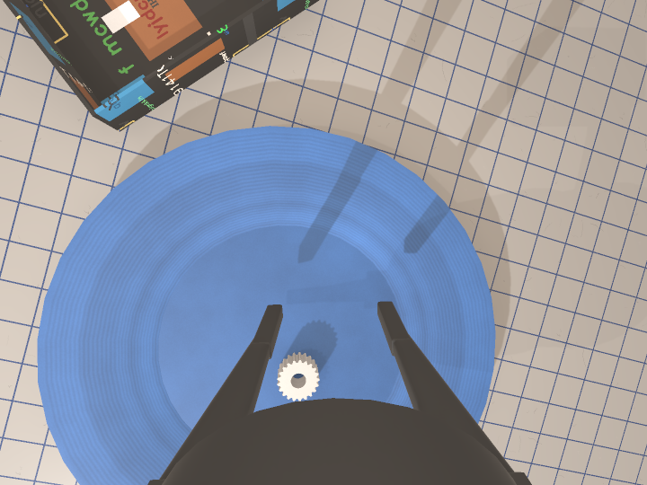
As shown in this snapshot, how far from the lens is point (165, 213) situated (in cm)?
16.6

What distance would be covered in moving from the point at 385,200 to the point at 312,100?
0.080 m

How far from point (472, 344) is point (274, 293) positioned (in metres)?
0.132

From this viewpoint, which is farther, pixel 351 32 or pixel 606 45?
pixel 606 45

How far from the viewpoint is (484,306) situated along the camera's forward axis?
0.609 ft

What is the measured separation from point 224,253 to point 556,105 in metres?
0.249

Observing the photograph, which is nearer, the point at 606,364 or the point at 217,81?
the point at 217,81

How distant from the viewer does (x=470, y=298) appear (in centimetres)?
18.6

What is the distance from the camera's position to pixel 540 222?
0.206m

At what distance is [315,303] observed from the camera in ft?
0.611

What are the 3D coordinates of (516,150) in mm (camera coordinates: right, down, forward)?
(134, -64, 201)

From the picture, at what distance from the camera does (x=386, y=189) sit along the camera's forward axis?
178mm

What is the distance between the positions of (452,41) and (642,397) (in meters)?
0.300

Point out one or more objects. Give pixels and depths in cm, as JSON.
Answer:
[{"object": "gear", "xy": [297, 383], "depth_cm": 18.1}, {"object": "plate", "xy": [215, 277], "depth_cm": 17.9}]

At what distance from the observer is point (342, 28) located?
184 mm

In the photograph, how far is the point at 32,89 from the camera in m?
0.166

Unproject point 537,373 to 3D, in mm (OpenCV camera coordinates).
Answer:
(157, 96, 211)
